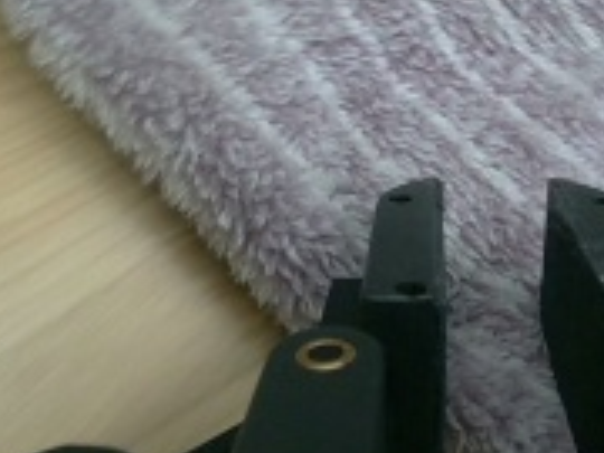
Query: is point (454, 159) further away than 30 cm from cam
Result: No.
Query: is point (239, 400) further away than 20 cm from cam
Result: No.
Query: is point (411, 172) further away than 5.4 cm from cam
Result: Yes.
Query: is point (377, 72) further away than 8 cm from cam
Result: Yes.
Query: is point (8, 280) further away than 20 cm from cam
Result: No.
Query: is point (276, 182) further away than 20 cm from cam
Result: No.
